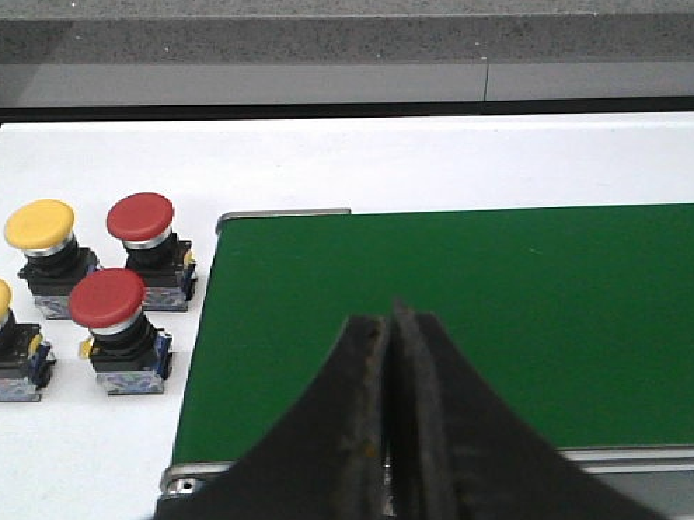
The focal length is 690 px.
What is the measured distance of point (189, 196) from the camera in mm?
521

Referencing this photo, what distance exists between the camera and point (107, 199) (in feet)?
1.724

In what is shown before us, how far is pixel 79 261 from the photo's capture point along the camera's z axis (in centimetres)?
43.0

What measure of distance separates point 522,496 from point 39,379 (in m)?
0.397

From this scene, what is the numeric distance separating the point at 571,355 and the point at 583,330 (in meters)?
0.017

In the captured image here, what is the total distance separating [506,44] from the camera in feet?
1.700

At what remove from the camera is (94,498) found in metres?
0.374

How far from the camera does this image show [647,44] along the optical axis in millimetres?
511

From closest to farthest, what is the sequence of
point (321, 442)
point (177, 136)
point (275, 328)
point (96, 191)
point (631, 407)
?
1. point (321, 442)
2. point (631, 407)
3. point (275, 328)
4. point (96, 191)
5. point (177, 136)

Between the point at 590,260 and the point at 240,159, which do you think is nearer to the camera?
the point at 590,260

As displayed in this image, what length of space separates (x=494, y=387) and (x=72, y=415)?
23.9cm

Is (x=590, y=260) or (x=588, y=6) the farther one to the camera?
(x=588, y=6)

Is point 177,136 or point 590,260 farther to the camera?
point 177,136

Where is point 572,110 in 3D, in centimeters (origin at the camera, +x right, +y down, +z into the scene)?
(19.3, -12.8, 57.1)

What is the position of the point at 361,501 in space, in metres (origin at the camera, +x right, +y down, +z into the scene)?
(0.001, 0.022, 0.065)

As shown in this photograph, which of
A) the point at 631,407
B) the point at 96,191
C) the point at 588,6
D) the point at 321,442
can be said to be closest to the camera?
the point at 321,442

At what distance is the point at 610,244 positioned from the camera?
0.373 meters

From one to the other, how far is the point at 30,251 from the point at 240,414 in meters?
0.170

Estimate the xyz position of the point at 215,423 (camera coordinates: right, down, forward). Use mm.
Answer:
(-58, 73, 320)

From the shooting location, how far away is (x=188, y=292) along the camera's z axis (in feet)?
1.474

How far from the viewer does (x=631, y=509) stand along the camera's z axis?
61 mm

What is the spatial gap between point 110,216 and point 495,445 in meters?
0.369

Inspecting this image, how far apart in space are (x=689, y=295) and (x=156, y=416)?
0.295 meters
